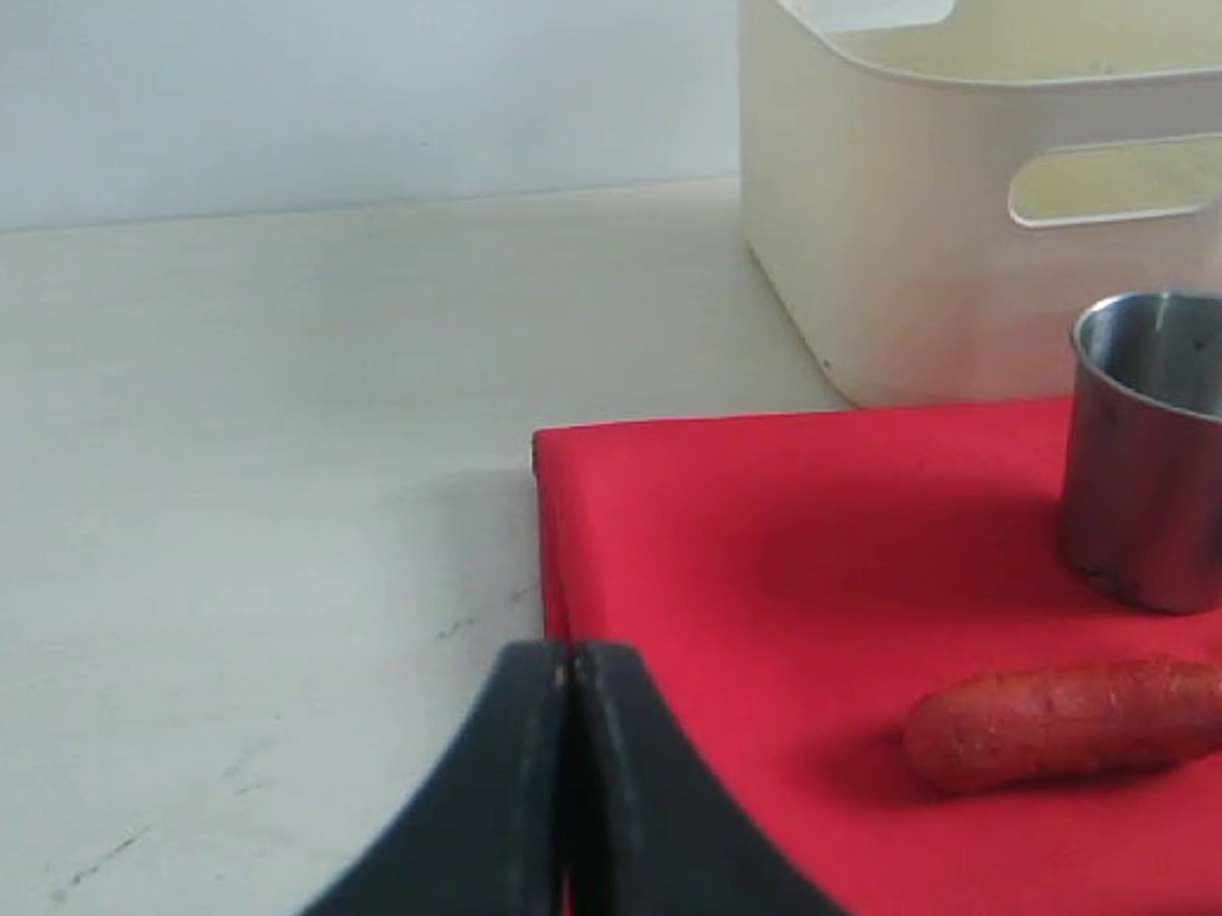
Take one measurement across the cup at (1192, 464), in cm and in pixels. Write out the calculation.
True span ≈ 10.3 cm
Edges: (1184, 614), (1202, 296)
Apparent span = √((1202 - 1184)² + (614 - 296)²) = 319 px
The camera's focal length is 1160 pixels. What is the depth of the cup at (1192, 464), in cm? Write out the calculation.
Distance from the camera = focal length · true span / apparent span = 1160 · 10.3 / 319 = 37.5 cm
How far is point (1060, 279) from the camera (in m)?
0.450
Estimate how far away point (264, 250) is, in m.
0.640
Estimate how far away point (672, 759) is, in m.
0.090
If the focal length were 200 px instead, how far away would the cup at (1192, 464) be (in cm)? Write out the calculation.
Distance from the camera = focal length · true span / apparent span = 200 · 10.3 / 319 = 6.5 cm
